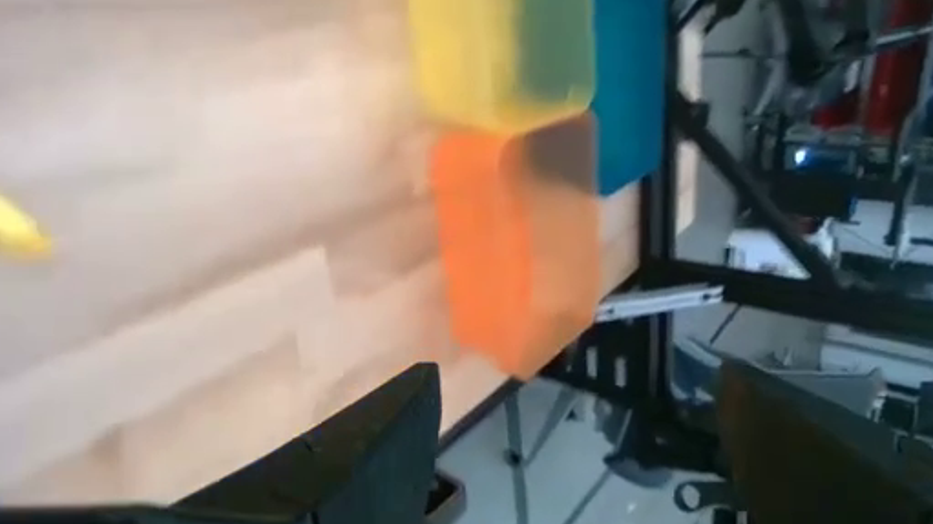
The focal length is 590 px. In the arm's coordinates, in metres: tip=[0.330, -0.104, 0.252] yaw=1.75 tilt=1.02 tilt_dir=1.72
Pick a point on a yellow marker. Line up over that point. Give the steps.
Yellow marker: pixel (0, 220)
Going straight down, the gripper lands at: (23, 221)
Error right in the picture ≈ -0.007 m
Error up in the picture ≈ 0.002 m
Picture right, in the arm's axes = (cos(yaw), sin(yaw)) = (cos(1.75), sin(1.75)) = (-0.178, 0.984)
Picture up, in the arm's axes = (-sin(yaw), cos(yaw)) = (-0.984, -0.178)
Move = error right · picture right + error up · picture up = -0.007 · (-0.178, 0.984) + 0.002 · (-0.984, -0.178) = (-0.001, -0.007) m
Goal = tip + move = (0.330, -0.104) + (-0.001, -0.007) = (0.329, -0.111) m
Length of the move = √((-0.001)² + (-0.007)²) = 0.007 m
Lined up before the move (within 0.02 m)? 0.007 < 0.02, so yes
